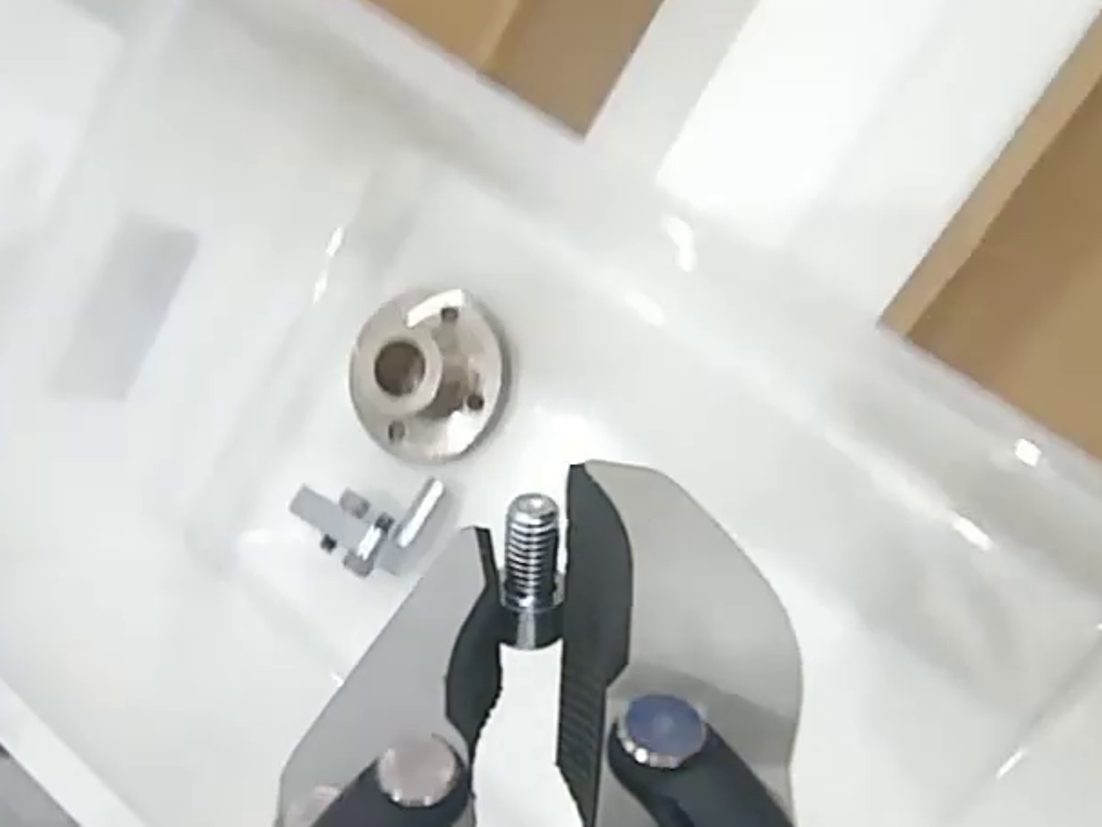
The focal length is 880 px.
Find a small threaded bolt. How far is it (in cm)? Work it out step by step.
Pixel: (530, 574)
Endpoints: (528, 649), (532, 493)
Size in pixels = √((532 - 528)² + (649 - 493)²) = 156 px
Real size ≈ 2.1 cm
Depth = focal length × real size / size in pixels = 880 × 2.1 / 156 = 11.8 cm
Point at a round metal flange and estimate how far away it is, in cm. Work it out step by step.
Pixel: (427, 368)
Endpoints: (430, 288), (430, 467)
Size in pixels = 467 - 288 = 179 px
Real size ≈ 5.8 cm
Depth = focal length × real size / size in pixels = 880 × 5.8 / 179 = 28.5 cm
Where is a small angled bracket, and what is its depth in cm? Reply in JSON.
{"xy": [365, 527], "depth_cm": 28.6}
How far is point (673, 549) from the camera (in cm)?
10.1
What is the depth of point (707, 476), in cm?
26.6
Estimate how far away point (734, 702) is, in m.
0.09
